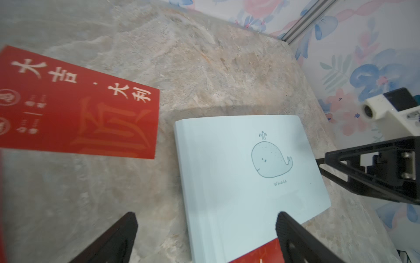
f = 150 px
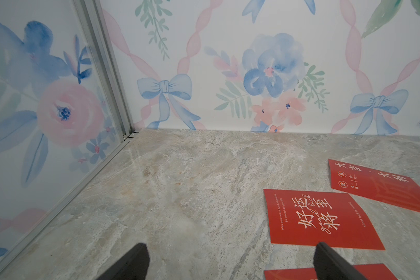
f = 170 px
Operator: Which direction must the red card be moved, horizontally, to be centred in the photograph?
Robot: Left.
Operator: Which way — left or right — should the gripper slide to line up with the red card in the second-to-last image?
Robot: Left.
